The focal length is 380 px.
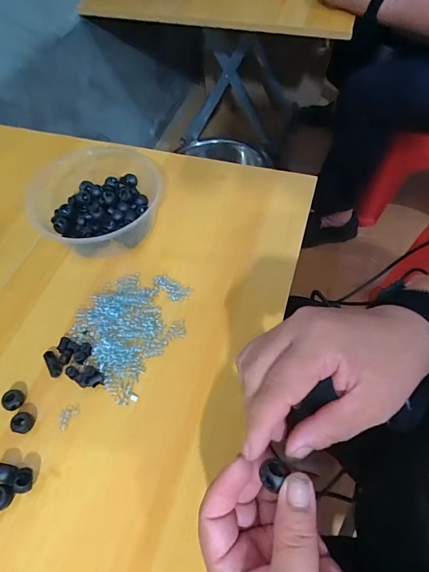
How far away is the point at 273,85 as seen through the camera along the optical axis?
1.274 metres

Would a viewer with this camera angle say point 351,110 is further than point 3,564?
Yes

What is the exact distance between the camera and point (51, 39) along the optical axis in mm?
740

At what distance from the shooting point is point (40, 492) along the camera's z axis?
0.298 meters

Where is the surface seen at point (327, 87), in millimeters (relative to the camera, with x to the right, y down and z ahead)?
(384, -676, 1292)

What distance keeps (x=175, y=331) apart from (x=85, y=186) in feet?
0.698

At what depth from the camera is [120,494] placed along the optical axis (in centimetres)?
29.3

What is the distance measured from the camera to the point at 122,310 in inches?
14.74

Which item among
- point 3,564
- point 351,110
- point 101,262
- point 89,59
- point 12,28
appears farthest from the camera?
point 89,59

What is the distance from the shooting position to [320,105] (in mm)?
1314

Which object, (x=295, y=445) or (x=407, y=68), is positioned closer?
(x=295, y=445)

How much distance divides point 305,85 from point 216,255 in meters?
1.118

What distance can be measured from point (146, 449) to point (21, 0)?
764mm

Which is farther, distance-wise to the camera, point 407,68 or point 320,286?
point 320,286

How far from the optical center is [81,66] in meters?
0.850

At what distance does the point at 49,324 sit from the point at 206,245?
0.183 metres

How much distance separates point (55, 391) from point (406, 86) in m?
0.790

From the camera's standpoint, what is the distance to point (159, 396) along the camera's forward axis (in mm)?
332

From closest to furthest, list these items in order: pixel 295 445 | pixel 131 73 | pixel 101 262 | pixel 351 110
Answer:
1. pixel 295 445
2. pixel 101 262
3. pixel 351 110
4. pixel 131 73

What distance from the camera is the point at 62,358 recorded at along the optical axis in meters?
0.352

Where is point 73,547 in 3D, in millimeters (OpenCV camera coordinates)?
(-103, 190, 275)

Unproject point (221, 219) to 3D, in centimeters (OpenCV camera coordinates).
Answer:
(0.8, -7.8, 44.4)

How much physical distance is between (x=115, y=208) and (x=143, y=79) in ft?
2.729
